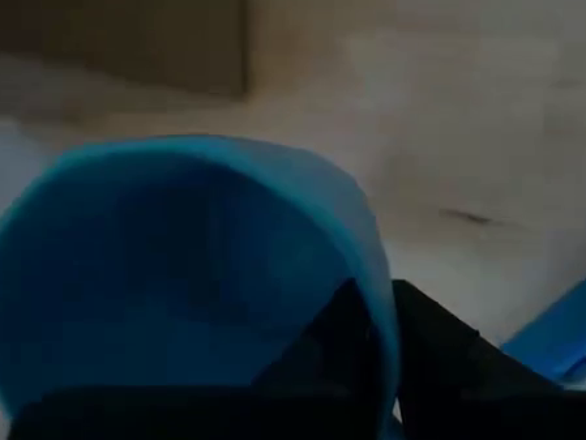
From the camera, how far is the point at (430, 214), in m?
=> 0.221 m
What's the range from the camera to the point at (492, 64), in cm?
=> 19.9 cm
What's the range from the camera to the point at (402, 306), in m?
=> 0.084 m
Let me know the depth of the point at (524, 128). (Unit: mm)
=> 193 mm
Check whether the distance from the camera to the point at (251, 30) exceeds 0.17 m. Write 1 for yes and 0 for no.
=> 1
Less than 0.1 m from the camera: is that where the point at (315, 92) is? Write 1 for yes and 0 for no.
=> 0
